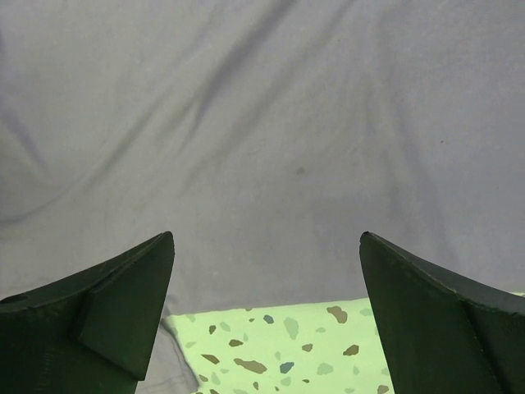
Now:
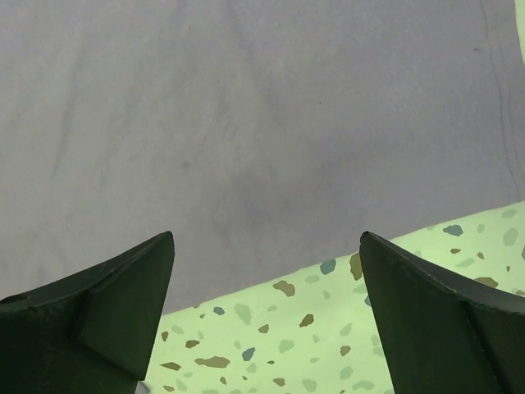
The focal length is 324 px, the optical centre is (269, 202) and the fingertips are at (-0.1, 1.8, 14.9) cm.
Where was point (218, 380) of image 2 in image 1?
[251, 384]
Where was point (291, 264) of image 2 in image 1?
[350, 293]
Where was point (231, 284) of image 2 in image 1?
[287, 297]
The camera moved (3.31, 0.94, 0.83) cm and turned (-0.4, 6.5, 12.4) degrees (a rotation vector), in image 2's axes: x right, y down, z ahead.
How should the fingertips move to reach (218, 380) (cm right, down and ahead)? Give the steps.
Same point in image 1: (251, 384)
Lens distortion: small
Corrected for the turn = (251, 384) rotated by (0.4, -6.5, -12.4) degrees = (254, 386)
Disparity in x = 254 − 218 = 36 px
Pixels from centre = 254 − 269 = -15 px
Depth = (focal length × move right − pixels from centre × move ahead) / disparity = (324 × 3.31 − (-15) × 0.83) / 36 = (1072.44 − (-12.45)) / 36 = 1084.89 / 36 = 30.1 cm
Right of the camera ≈ -4.7 cm
Down from the camera ≈ 16.8 cm
From the fingertips = (right, down, depth) − fingertips = (-4.7, 16.8, 30.1) − (-0.1, 1.8, 14.9) = (-4.6, 15.0, 15.2) cm
Is that point where the fingertips would close? no
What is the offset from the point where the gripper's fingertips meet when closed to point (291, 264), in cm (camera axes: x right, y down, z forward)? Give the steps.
Same point in image 1: (350, 293)
Lens distortion: small
Corrected for the turn = (350, 293) rotated by (0.4, -6.5, -12.4) degrees = (329, 273)
Disparity in x = 329 − 291 = 38 px
Pixels from centre = 329 − 269 = 60 px
Depth = (focal length × move right − pixels from centre × move ahead) / disparity = (324 × 3.31 − 60 × 0.83) / 38 = (1072.44 − 49.8) / 38 = 1022.64 / 38 = 26.9 cm
Right of the camera = (x − centre x) × depth / focal length = (291 − 269) × 26.9 / 324 = 1.8 cm
Down from the camera = (y − centre y) × depth / focal length = (264 − 202) × 26.9 / 324 = 5.1 cm
From the fingertips = (right, down, depth) − fingertips = (1.8, 5.1, 26.9) − (-0.1, 1.8, 14.9) = (1.9, 3.3, 12.0) cm
Is that point where the fingertips would close? no
